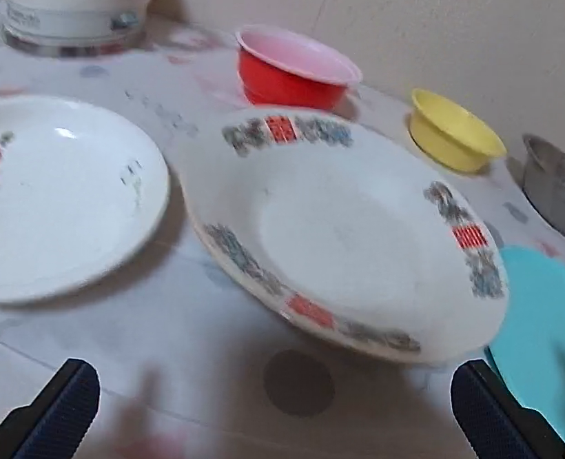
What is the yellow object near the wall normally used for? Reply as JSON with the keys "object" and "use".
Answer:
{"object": "yellow bowl", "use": "holding food"}
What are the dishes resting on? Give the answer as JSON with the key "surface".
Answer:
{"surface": "table with a light, patterned covering"}
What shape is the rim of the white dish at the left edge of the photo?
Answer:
Round
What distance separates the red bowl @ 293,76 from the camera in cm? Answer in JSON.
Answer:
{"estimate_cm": 31}
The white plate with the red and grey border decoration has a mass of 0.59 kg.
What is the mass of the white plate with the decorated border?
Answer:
The white plate with the decorated border has a mass of 0.59 kg.
